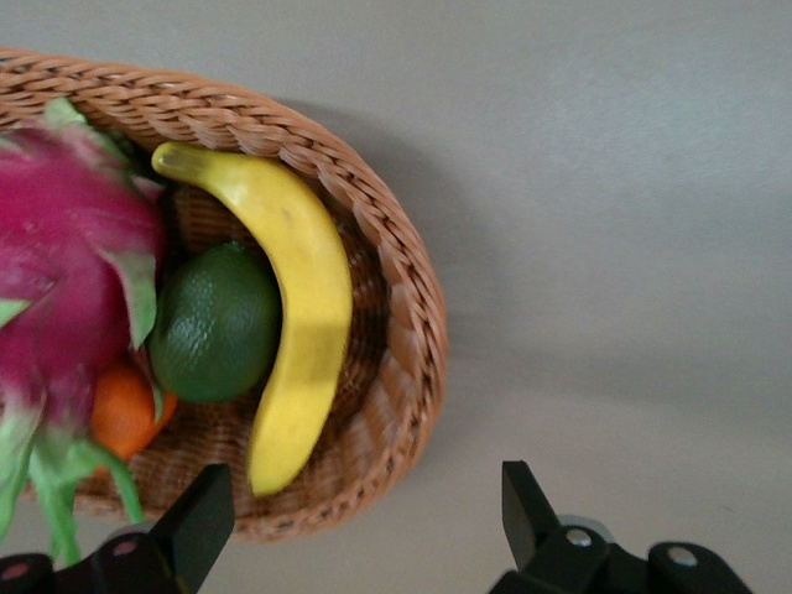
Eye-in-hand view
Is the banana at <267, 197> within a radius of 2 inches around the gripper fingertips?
no
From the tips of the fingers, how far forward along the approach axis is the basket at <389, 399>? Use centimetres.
8.7 centimetres
